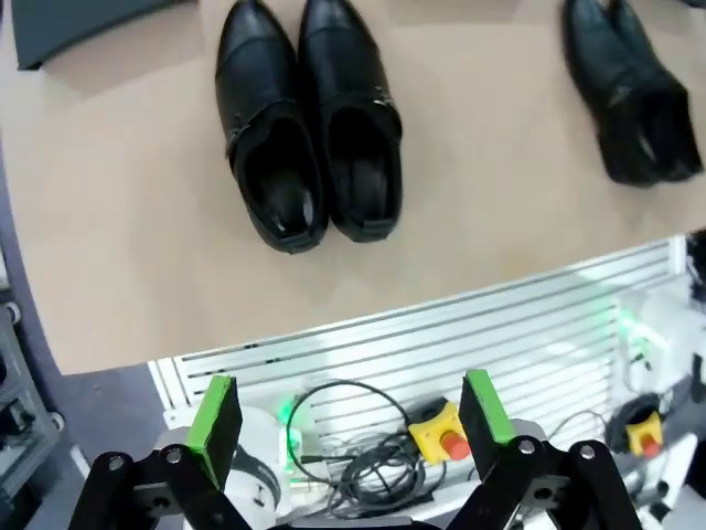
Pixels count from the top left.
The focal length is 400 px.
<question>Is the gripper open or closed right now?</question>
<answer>The gripper is open, with a wide gap between its two fingers.</answer>
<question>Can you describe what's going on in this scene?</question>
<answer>A camera looks down past a black gripper with green pads toward a tan surface holding black dress shoes. Beyond the surface's edge there is a ribbed silver metal frame with white equipment, coiled black cables and yellow boxes with red buttons. It looks like a robotics workspace.</answer>
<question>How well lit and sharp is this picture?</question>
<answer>Brightly lit but slightly soft</answer>
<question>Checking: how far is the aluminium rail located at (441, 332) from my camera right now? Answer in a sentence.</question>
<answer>Seen from the camera, the aluminium rail located at (441, 332) lies at a depth of 24.3 inches.</answer>
